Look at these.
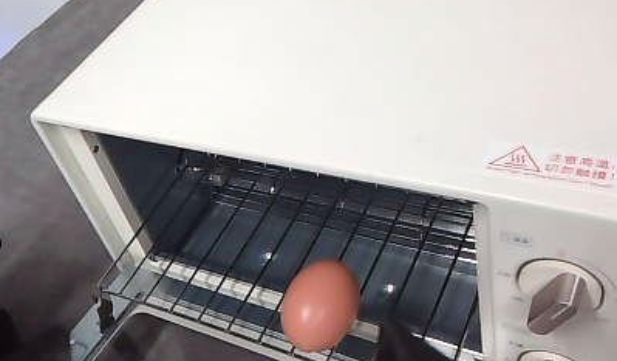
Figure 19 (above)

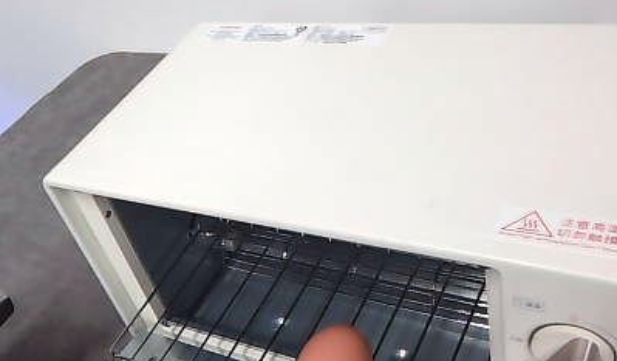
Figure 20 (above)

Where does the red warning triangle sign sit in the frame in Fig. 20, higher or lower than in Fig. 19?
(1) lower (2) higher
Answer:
1
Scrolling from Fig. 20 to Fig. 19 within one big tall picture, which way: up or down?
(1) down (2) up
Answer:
1
